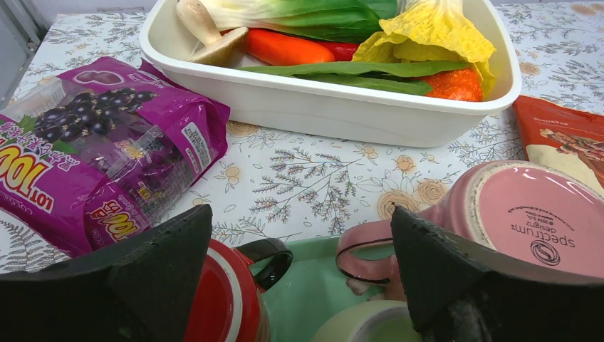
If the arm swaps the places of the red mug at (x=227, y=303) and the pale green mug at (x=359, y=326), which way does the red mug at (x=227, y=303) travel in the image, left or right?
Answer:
Right
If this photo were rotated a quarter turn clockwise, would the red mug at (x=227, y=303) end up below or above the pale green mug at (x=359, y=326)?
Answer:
Above
